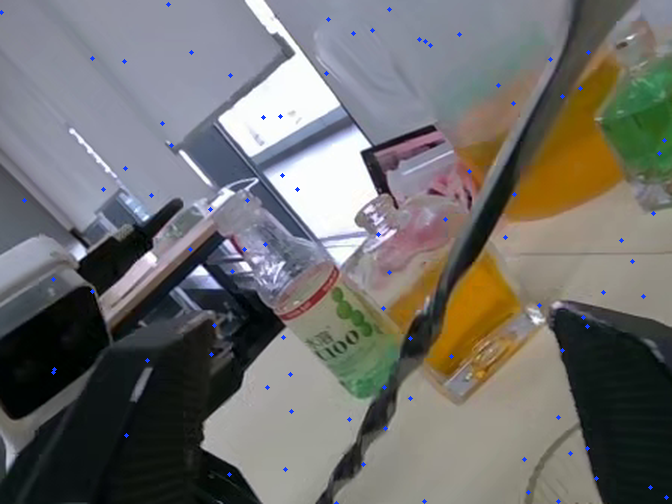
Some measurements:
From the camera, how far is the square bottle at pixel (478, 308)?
15.9 inches
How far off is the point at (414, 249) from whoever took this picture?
15.5 inches
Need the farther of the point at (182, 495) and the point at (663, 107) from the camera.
the point at (663, 107)
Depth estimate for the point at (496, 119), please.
20.4 inches
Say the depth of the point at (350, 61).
21.9 inches
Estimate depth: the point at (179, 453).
3.2 inches
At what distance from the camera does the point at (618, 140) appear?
16.9 inches
